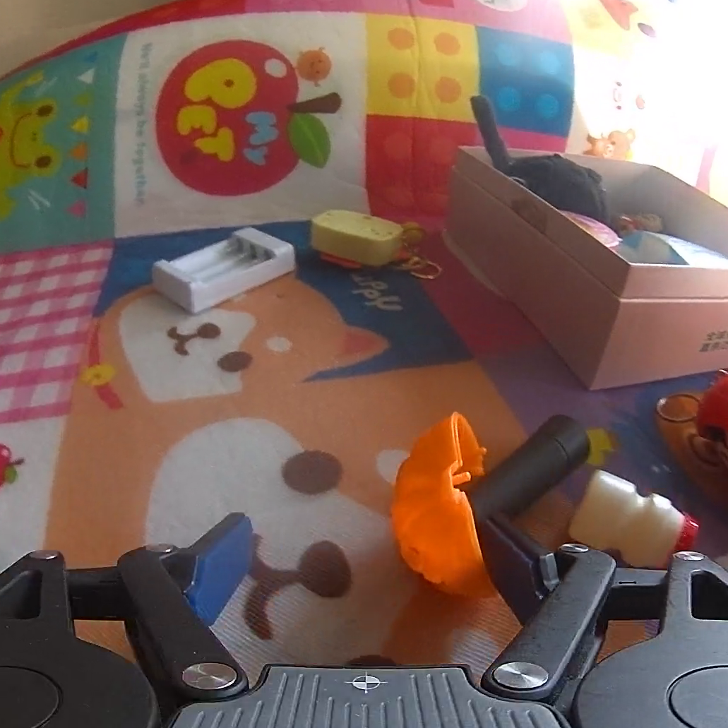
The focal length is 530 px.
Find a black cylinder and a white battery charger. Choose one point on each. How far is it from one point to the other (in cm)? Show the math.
Black cylinder: pixel (532, 469), depth ≈ 17.7 cm
White battery charger: pixel (224, 267), depth ≈ 30.8 cm
Difference in the image plane ≈ 17.7 cm
Depth difference = 30.8 - 17.7 = 13.1 cm
Straight-line distance = sqrt(difference in the image plane^2 + depth difference^2) = sqrt(17.7^2 + 13.1^2) = 22.0 cm
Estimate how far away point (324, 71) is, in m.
0.359
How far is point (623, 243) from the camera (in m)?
0.323
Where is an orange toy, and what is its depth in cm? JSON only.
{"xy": [436, 510], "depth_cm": 14.0}
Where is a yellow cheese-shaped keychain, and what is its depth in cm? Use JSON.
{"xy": [358, 235], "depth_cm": 30.3}
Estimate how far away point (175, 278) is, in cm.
27.8
